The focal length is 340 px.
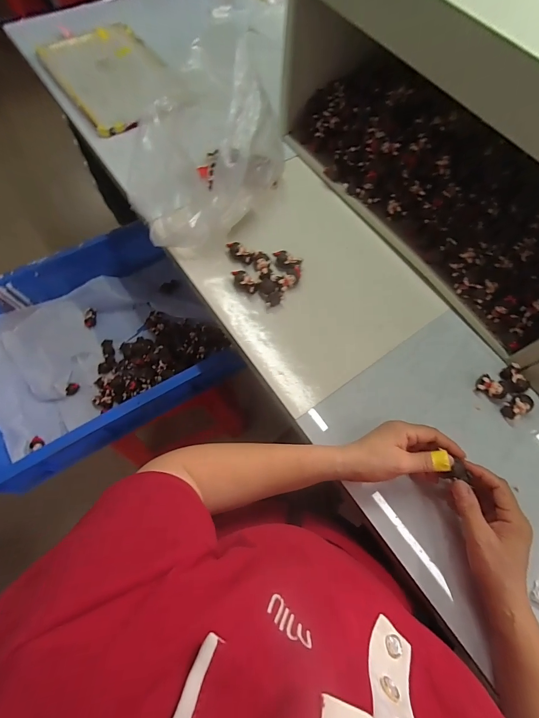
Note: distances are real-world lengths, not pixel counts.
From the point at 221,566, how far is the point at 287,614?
0.050 metres

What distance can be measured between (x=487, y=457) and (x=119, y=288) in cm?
78.9

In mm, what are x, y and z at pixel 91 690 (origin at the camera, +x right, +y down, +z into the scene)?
(-67, 124, 127)

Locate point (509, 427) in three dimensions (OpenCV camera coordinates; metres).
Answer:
(0.325, 0.092, 0.451)

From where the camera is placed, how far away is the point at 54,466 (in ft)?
2.067

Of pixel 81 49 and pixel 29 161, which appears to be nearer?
pixel 81 49

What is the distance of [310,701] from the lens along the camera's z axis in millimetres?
148

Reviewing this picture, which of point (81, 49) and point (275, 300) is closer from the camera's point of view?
point (275, 300)

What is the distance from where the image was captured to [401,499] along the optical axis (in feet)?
1.334

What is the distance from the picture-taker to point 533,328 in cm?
46.1

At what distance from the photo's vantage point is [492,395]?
0.455m

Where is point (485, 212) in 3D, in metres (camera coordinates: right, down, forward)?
(0.342, -0.233, 0.528)

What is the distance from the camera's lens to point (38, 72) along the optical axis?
70.4 centimetres

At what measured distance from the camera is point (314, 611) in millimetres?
215

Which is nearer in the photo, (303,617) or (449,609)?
(303,617)

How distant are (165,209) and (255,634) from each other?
578mm

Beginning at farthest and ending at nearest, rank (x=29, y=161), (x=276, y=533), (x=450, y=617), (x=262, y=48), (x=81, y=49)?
1. (x=29, y=161)
2. (x=262, y=48)
3. (x=81, y=49)
4. (x=450, y=617)
5. (x=276, y=533)

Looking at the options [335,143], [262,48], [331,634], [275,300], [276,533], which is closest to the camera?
[331,634]

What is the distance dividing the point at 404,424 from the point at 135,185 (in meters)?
0.526

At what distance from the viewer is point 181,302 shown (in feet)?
2.748

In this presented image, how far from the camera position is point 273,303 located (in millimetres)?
495

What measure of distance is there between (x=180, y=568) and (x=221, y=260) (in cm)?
43.6

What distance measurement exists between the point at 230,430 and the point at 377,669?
78.3 cm
